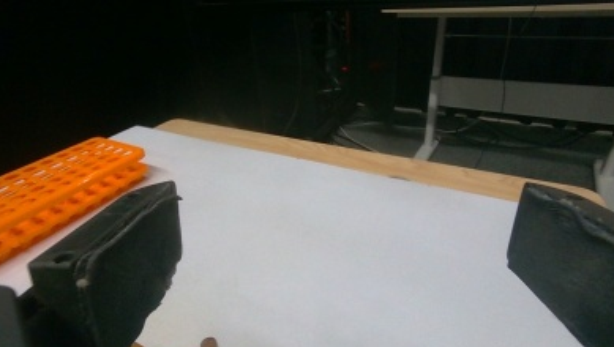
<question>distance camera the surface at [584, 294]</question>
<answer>0.07 meters.</answer>
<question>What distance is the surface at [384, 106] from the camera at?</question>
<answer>1.85 meters.</answer>
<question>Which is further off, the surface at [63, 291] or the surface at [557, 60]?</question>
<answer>The surface at [557, 60].</answer>
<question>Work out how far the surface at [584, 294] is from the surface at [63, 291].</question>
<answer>0.10 meters.</answer>
